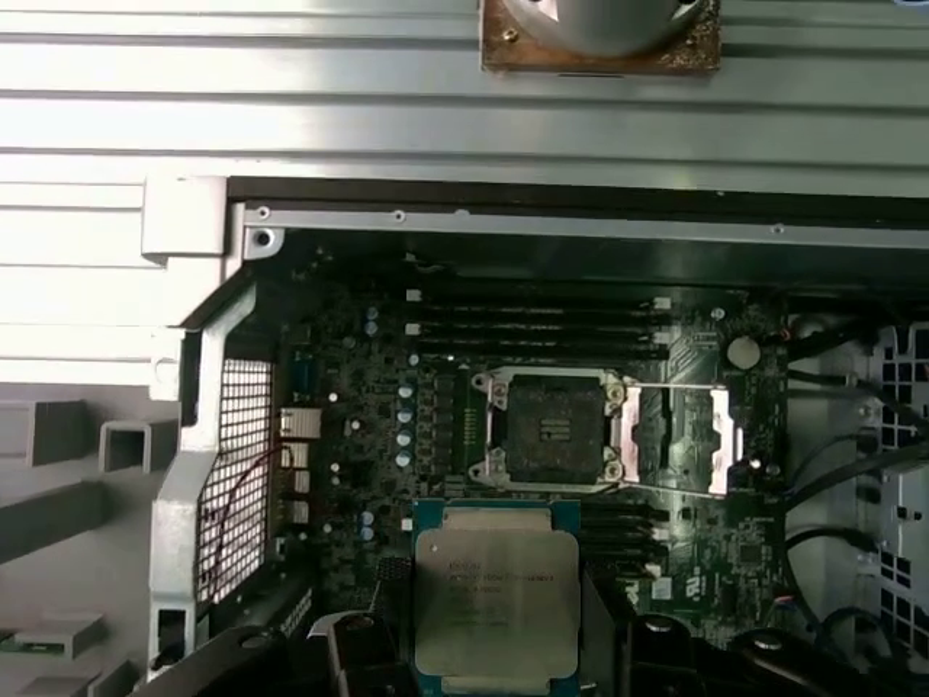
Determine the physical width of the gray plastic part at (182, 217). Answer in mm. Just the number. 32
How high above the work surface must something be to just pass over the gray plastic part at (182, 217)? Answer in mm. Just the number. 171
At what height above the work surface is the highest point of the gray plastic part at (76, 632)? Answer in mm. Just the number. 25
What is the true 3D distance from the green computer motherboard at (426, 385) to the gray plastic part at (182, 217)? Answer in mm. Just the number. 180
